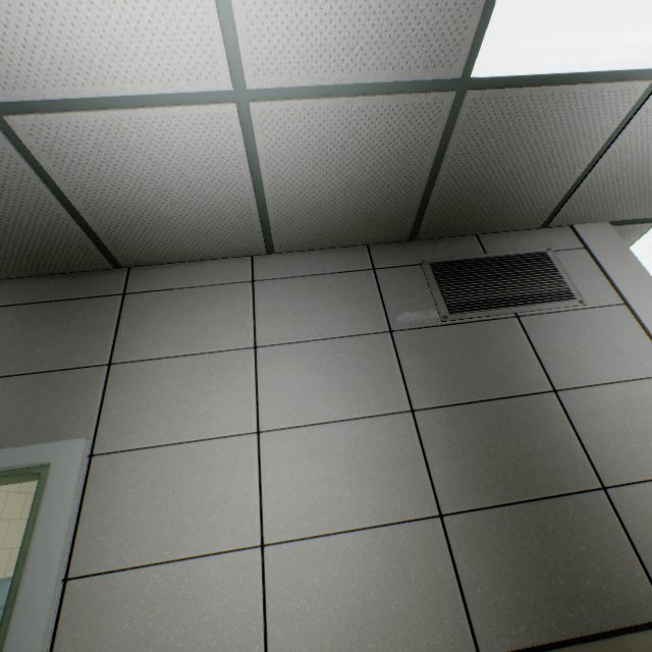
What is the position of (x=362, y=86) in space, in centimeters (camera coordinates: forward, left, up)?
(144, -16, 106)

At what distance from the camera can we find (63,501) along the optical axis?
4.83 feet

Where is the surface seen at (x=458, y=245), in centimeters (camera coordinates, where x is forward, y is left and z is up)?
(234, -95, 58)

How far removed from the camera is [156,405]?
5.67ft

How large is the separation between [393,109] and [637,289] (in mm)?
1982

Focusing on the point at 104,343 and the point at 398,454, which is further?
the point at 104,343

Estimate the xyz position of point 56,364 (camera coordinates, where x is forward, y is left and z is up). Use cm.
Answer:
(184, 152, -22)

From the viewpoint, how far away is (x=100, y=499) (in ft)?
4.94

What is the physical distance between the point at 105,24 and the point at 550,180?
2.36 m

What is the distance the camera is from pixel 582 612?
133 centimetres

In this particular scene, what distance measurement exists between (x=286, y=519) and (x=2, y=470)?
1.37 meters

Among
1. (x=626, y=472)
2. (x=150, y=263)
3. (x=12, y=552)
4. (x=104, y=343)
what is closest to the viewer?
(x=626, y=472)

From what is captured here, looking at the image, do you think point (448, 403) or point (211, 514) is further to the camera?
point (448, 403)

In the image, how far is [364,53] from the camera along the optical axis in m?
1.33

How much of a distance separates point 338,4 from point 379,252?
1324 millimetres

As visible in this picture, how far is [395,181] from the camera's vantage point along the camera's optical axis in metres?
1.88

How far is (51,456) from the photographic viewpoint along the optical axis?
157 cm

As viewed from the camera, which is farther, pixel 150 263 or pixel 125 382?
pixel 150 263

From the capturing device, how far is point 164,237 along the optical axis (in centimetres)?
200

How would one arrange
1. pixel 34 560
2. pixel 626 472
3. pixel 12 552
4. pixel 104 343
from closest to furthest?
pixel 34 560 < pixel 626 472 < pixel 104 343 < pixel 12 552

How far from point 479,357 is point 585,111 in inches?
54.1

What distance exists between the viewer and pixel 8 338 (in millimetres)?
1910

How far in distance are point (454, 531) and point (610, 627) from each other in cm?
65
